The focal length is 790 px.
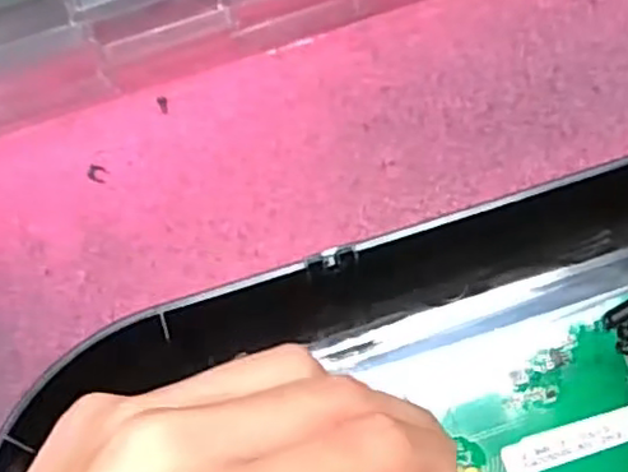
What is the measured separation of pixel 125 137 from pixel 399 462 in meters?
0.179

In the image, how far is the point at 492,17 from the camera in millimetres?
309

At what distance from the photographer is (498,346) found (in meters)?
0.261

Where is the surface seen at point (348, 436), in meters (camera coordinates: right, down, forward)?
(0.008, 0.043, 0.167)

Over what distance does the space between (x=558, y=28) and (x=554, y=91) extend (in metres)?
0.026

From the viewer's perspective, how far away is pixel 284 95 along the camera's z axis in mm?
302

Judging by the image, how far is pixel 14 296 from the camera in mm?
281

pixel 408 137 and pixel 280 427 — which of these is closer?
pixel 280 427

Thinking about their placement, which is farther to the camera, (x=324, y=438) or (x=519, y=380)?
(x=519, y=380)

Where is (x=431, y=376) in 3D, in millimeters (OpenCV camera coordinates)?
(39, 47, 258)

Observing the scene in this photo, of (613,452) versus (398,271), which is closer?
(613,452)

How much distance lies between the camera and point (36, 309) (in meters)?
0.280

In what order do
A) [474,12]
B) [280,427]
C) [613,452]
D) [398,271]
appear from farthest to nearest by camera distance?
[474,12] > [398,271] > [613,452] > [280,427]

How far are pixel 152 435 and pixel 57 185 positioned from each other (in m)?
0.159

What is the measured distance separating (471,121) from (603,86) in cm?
5.1

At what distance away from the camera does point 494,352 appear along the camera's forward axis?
260mm

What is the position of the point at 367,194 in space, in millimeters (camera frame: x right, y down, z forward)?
(20, -14, 288)

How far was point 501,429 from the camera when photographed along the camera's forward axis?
0.818 ft

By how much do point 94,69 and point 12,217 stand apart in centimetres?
6.2

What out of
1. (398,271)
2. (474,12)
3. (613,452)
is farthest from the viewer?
(474,12)

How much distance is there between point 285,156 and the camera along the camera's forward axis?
0.294m

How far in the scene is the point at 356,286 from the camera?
0.273 metres

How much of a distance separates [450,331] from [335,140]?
0.082 m
